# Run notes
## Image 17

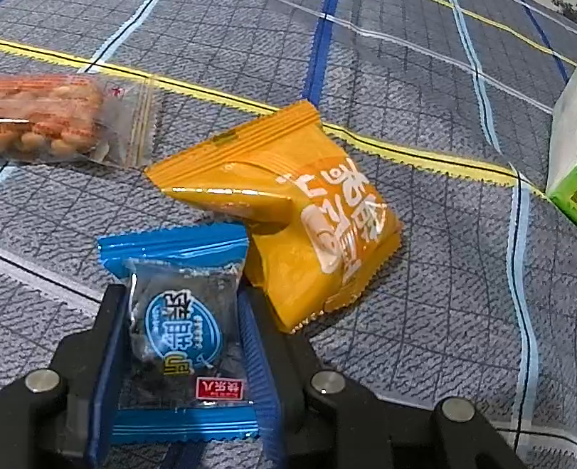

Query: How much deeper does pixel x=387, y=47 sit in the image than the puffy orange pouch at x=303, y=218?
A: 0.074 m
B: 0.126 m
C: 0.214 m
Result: B
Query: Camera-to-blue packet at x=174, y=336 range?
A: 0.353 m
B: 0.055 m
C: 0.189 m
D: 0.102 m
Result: D
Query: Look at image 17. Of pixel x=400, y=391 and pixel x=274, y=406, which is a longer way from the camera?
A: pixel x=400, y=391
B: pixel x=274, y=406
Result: A
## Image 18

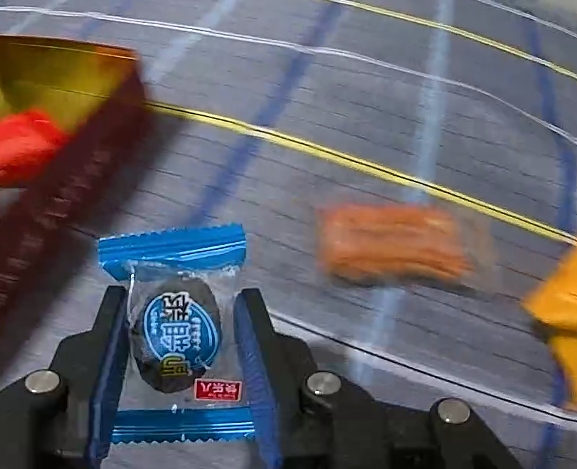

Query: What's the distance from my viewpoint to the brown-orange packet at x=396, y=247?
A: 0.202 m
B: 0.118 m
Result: A
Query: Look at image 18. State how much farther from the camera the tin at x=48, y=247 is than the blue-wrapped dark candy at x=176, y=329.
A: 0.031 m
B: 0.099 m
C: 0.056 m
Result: B
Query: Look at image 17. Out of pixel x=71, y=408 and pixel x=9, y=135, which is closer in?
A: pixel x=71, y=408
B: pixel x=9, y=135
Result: A
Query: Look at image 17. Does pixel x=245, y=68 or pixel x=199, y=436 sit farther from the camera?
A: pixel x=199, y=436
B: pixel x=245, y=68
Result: B
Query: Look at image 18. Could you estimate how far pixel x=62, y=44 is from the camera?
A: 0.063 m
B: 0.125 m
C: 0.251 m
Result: C
